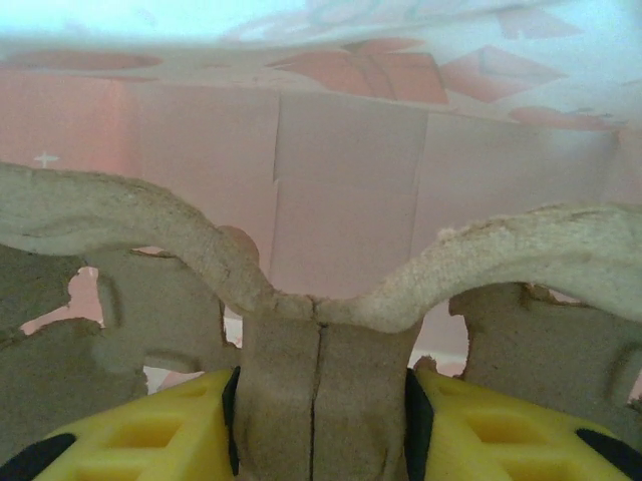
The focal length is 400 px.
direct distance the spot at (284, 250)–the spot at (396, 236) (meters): 0.05
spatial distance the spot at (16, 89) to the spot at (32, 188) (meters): 0.16
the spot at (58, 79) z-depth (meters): 0.17
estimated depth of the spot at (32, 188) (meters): 0.06
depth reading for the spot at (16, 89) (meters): 0.18
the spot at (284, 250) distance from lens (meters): 0.19
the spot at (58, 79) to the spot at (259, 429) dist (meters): 0.18
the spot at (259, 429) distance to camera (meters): 0.07
